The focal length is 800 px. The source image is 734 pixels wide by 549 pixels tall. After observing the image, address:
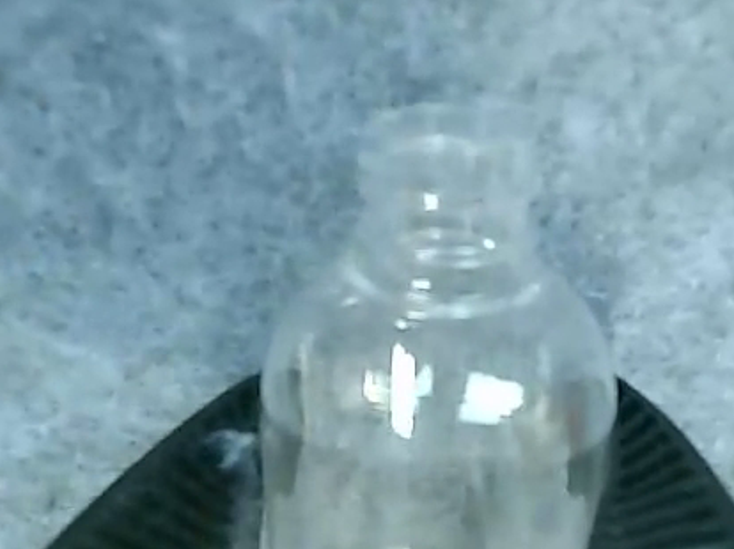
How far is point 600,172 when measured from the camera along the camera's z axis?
0.106 metres

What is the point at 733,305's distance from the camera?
0.114m

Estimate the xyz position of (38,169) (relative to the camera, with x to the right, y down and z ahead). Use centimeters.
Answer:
(-4.5, -1.5, 11.2)

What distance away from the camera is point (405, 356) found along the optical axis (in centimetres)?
10.8

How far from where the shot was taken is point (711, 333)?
0.116 m

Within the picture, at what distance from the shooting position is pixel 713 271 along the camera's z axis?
11.2 centimetres

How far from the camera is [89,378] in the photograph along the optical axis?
0.418 feet

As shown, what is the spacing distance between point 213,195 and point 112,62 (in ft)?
0.071

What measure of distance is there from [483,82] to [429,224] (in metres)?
0.020

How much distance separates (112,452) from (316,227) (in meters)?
0.054

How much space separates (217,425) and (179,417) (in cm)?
2.6

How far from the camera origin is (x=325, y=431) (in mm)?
110

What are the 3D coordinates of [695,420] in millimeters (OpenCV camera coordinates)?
(51, 23, 123)

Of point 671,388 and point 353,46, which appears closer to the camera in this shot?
point 353,46

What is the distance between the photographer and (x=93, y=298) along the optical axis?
12.0 centimetres

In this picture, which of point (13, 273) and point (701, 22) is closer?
point (701, 22)
